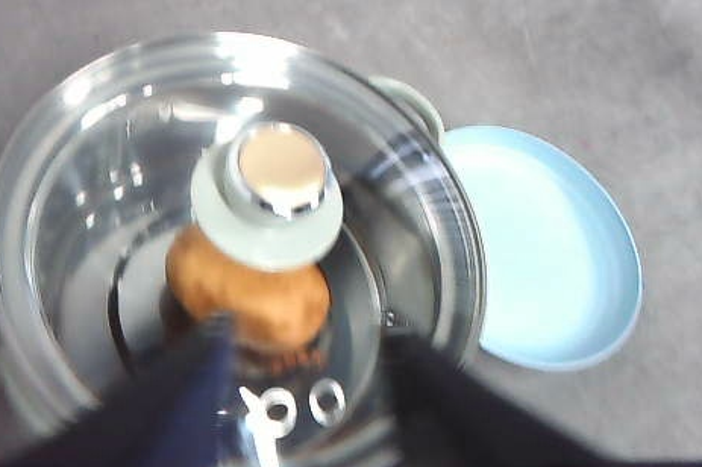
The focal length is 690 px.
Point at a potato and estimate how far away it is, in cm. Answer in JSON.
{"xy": [252, 296], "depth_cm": 33.8}
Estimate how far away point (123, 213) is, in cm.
39.3
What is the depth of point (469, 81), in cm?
63.0
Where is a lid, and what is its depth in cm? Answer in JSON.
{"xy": [112, 179], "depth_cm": 36.9}
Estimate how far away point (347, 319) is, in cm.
39.8
